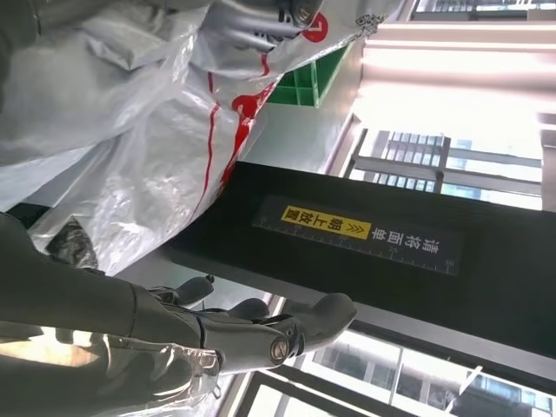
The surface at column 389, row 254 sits 35.9 centimetres from the camera.
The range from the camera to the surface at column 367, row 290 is 34.1 centimetres.
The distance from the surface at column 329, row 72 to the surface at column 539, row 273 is 41.6 centimetres.
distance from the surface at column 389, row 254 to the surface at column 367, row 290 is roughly 4.3 centimetres
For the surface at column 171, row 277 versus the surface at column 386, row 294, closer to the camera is the surface at column 386, row 294.
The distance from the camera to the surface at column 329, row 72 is 60.8 centimetres.
